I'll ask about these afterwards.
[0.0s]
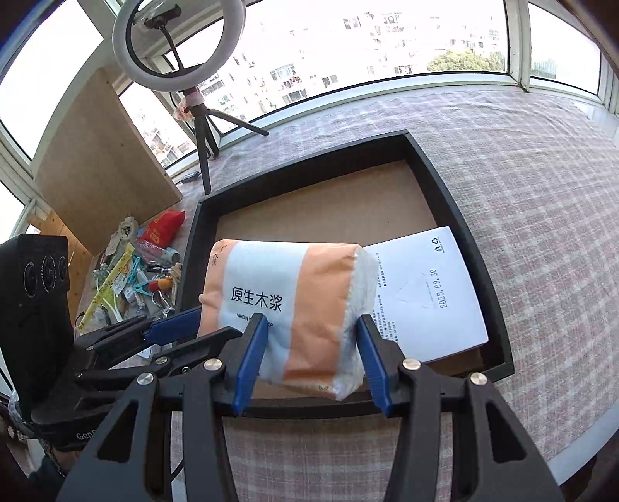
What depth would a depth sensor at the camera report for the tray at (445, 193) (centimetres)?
21.9
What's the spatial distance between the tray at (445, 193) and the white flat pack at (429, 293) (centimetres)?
11.2
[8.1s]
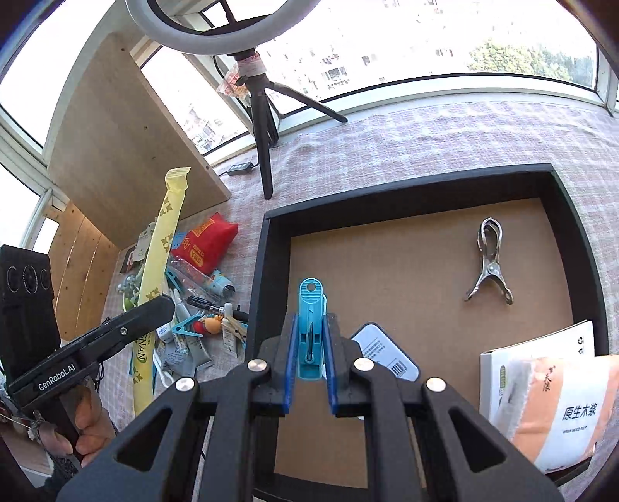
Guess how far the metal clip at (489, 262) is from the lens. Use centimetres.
17.2
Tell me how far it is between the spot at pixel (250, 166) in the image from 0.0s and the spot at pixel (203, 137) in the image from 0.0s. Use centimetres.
11.6
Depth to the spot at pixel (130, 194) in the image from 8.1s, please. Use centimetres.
41.4
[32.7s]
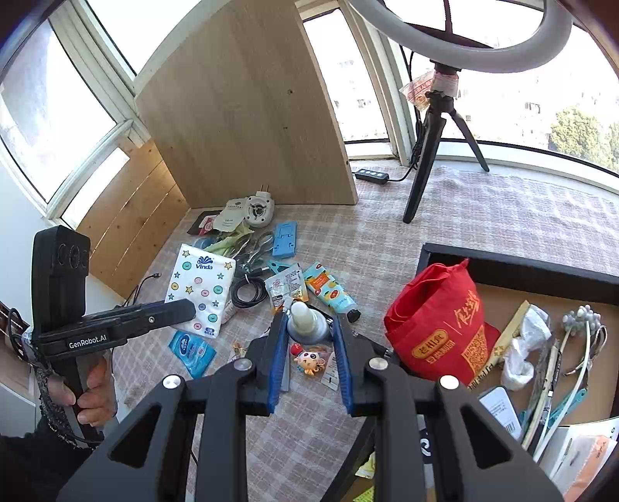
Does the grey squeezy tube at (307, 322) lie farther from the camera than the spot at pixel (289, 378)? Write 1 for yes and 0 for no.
0
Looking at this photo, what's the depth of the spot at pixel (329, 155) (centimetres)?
34.0
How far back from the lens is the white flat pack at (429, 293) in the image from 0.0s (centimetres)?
18.8
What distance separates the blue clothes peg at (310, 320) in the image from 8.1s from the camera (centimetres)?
11.9
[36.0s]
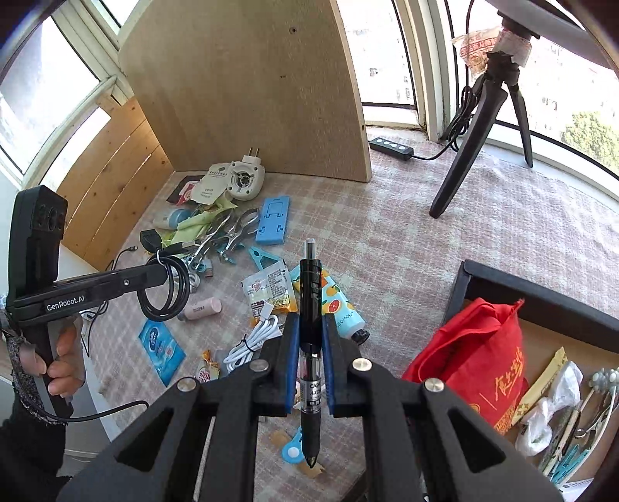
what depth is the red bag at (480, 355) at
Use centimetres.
10.5
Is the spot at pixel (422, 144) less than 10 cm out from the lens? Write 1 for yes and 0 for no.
0
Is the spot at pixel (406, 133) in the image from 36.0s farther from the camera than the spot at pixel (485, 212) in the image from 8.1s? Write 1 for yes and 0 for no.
1
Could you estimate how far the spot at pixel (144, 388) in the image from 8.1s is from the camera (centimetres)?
11.9
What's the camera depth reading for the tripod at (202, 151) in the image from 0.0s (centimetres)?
40.1
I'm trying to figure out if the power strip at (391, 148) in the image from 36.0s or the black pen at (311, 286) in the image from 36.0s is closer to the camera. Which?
black pen
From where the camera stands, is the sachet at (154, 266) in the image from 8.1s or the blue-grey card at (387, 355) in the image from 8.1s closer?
sachet
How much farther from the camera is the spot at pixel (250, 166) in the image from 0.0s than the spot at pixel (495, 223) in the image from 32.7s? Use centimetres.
18.8
